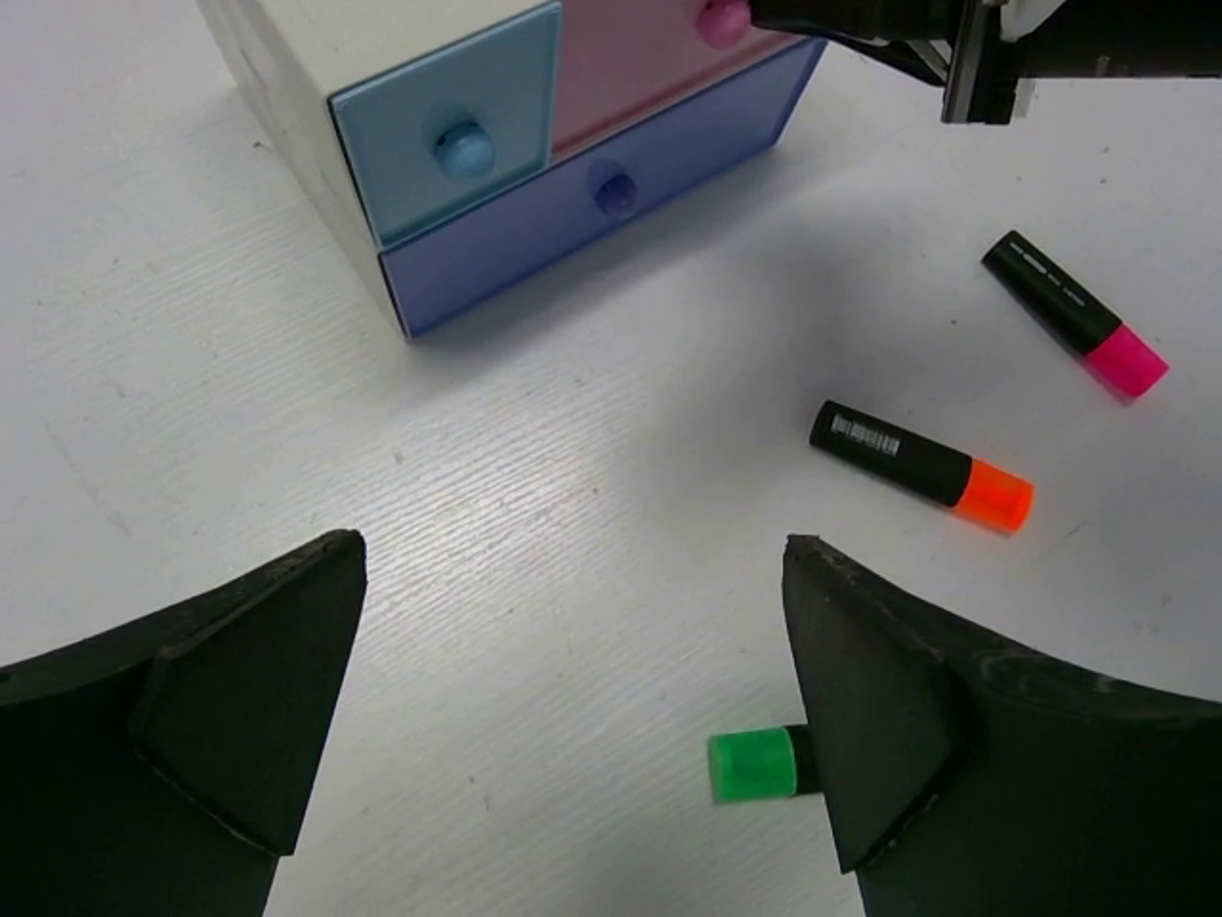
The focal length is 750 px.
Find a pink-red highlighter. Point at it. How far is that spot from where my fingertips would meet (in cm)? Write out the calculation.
Where the fingertips would meet: pixel (569, 550), depth ≈ 14.9 cm
Pink-red highlighter: pixel (1054, 297), depth ≈ 38.0 cm
Ahead = object depth − fingertip depth = 38.0 − 14.9 = 23.1 cm
Right of the fingertips ≈ 24.0 cm
Down from the fingertips ≈ -10.3 cm
Straight-line distance = √(ahead² + right² + down²) = √(23.1² + 24.0² + (-10.3)²) = 34.9 cm
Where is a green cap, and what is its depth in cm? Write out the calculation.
Pixel: (753, 765)
Opposite edges: (711, 770), (795, 761)
Size in the image = √((795 − 711)² + (770 − 761)²) = 84 px
Real size ≈ 3.4 cm
Depth = focal length × real size ÷ size in the image = 750 × 3.4 ÷ 84 = 30.4 cm
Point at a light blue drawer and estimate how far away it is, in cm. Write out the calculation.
Pixel: (443, 132)
Opposite edges: (353, 174), (552, 89)
Size in the image = √((552 − 353)² + (174 − 89)²) = 216 px
Real size ≈ 7.0 cm
Depth = focal length × real size ÷ size in the image = 750 × 7.0 ÷ 216 = 24.3 cm
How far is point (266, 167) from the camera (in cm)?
36.7
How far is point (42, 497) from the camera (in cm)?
31.6
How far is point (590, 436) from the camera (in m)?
0.35
